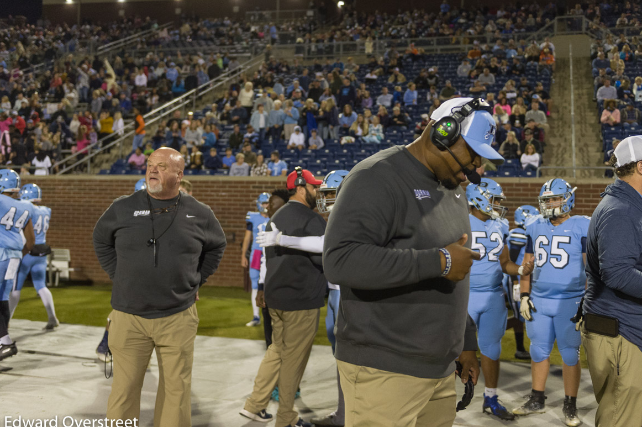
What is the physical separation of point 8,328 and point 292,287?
5560mm

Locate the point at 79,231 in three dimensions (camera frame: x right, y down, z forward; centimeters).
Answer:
(-598, 45, 1423)

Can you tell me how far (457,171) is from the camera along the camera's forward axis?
7.91ft

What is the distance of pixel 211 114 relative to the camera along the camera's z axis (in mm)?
16655

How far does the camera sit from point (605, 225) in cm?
323

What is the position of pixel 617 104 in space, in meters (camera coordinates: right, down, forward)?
(7.09, -2.60, 13.71)

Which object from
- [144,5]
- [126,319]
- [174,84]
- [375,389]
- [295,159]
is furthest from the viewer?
[144,5]

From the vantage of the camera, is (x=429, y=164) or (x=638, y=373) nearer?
(x=429, y=164)

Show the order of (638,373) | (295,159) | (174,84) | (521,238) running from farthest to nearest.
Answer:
1. (174,84)
2. (295,159)
3. (521,238)
4. (638,373)

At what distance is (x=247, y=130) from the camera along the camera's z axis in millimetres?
15565

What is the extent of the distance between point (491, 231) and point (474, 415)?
65.7 inches

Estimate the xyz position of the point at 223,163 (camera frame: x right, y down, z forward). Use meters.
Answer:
(-2.43, -1.24, 14.30)

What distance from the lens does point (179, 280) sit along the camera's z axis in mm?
3906

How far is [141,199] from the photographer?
3.94 m

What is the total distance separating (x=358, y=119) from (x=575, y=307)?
10.2 meters

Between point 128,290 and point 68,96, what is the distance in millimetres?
18014

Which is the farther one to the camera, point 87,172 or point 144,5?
point 144,5

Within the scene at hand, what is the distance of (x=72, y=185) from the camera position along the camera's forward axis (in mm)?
14366

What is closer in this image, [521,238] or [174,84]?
[521,238]

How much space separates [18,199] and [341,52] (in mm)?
15006

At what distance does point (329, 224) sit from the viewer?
2.29m

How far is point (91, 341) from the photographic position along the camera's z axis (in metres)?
7.67

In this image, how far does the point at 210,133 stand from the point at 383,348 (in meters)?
13.7
